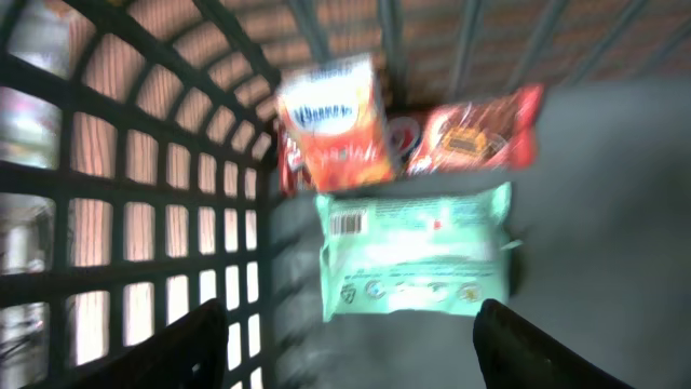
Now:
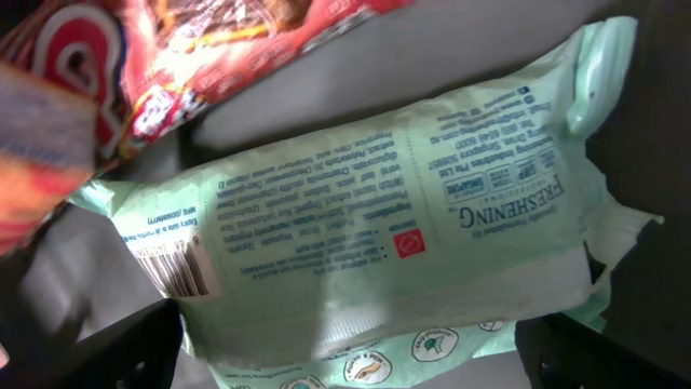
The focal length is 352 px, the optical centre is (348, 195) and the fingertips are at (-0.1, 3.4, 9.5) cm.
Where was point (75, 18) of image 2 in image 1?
[402, 123]
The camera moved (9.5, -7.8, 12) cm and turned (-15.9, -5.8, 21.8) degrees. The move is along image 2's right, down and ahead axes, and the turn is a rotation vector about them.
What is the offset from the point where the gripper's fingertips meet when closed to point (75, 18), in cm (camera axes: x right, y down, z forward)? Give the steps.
Same point in image 1: (402, 123)
Lens distortion: small
Without the rotation = (402, 123) rotated by (15.9, 5.8, -21.8) degrees = (392, -13)
Shift in x = 392 - 75 = 317 px
Pixels from centre = 392 - 348 = 44 px
Depth = (focal length * move right - pixels from centre * move ahead) / shift = (352 * 9.5 - 44 * 12) / 317 = (3344 - 528) / 317 = 2816 / 317 = 8.9 cm
Right of the camera = (x - centre x) * depth / focal length = (75 - 348) * 8.9 / 352 = -6.9 cm
Down from the camera = (y - centre y) * depth / focal length = (18 - 195) * 8.9 / 352 = -4.5 cm
From the fingertips = (right, down, depth) - fingertips = (-6.9, -4.5, 8.9) - (-0.1, 3.4, 9.5) = (-6.8, -7.9, -0.6) cm
Between the fingers? no
